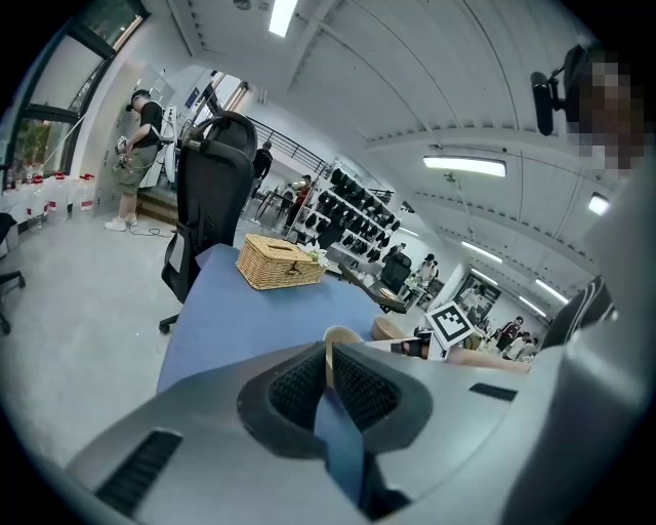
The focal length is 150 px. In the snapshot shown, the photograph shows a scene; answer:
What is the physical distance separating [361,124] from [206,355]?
3.565 meters

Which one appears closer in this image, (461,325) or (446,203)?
(461,325)

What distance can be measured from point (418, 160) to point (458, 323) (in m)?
3.382

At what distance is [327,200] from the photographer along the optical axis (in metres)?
2.488

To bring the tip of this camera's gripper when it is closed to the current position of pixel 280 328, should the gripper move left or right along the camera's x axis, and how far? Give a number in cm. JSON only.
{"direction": "left", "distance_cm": 10.0}

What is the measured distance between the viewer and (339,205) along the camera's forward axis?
261.6cm

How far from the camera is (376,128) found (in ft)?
7.101

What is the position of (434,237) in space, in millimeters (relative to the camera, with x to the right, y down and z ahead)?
(3478, -935, 4315)

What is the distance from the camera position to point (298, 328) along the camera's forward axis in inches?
12.81

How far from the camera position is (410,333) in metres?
2.644

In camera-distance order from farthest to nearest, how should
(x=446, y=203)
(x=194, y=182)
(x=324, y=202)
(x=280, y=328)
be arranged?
1. (x=446, y=203)
2. (x=324, y=202)
3. (x=194, y=182)
4. (x=280, y=328)

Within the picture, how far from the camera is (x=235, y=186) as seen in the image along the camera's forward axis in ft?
1.266

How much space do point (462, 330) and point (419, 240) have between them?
5422 millimetres

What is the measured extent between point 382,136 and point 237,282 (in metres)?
3.407

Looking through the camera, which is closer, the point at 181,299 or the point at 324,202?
the point at 181,299

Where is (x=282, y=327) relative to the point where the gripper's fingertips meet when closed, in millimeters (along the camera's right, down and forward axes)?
(-97, 74, 194)

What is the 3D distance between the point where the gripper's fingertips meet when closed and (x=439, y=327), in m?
0.205

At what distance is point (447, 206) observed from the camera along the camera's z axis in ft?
9.457

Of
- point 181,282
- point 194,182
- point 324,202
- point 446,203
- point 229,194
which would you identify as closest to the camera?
point 229,194

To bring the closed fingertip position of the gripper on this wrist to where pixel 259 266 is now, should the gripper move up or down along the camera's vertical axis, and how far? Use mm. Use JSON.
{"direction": "up", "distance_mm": 54}

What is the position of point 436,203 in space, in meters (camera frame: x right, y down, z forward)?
(2.682, -1.528, 3.127)

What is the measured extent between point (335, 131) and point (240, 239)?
111.02 inches

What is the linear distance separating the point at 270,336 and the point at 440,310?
0.309 meters

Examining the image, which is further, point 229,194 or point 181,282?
point 181,282

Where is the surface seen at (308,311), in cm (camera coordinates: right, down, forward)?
(-4.6, 12.1, 40.6)

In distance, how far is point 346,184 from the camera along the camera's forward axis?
8.082 feet

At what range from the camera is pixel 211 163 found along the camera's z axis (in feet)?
1.252
